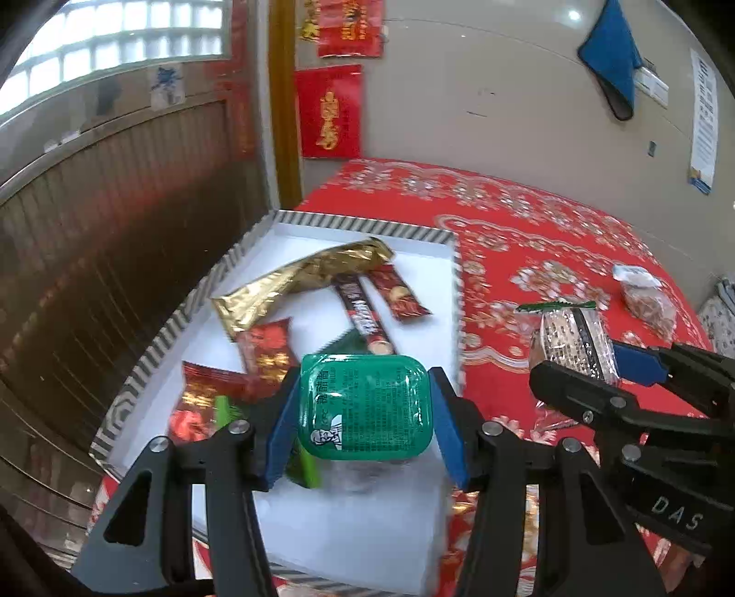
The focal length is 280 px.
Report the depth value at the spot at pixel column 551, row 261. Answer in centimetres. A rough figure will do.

34cm

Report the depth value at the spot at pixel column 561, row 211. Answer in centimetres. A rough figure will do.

50cm

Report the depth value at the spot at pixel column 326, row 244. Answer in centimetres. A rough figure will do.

33cm

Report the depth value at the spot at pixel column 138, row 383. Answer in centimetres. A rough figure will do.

15cm

